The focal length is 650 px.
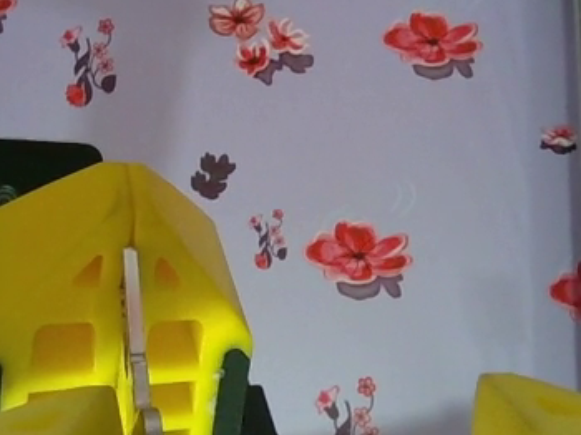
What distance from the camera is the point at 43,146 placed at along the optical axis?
0.657 feet

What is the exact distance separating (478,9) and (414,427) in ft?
1.63

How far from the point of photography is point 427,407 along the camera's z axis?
0.72 m

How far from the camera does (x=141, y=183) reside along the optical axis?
0.11 m

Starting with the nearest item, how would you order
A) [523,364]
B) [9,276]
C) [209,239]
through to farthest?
1. [9,276]
2. [209,239]
3. [523,364]

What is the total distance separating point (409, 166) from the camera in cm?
75.8

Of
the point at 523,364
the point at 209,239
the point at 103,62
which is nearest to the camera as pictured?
the point at 209,239

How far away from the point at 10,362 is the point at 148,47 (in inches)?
28.34

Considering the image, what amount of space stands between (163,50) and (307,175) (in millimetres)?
235

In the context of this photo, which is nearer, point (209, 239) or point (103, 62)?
point (209, 239)

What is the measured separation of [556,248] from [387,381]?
9.64 inches

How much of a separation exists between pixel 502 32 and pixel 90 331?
0.77m

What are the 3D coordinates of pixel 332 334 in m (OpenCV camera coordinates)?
(0.047, 0.128, 0.733)

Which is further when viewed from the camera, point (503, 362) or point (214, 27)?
point (214, 27)

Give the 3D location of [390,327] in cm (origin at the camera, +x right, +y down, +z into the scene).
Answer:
(11.1, 12.1, 73.3)

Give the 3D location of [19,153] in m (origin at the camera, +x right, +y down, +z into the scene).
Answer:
(-0.083, -0.020, 0.196)

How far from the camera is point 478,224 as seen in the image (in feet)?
2.46

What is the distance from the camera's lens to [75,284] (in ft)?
0.35

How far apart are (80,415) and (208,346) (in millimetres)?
41

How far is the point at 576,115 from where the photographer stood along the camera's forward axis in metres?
0.77

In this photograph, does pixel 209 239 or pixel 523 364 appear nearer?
pixel 209 239

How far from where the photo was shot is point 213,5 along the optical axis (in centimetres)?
78.3

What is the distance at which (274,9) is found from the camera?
0.78m
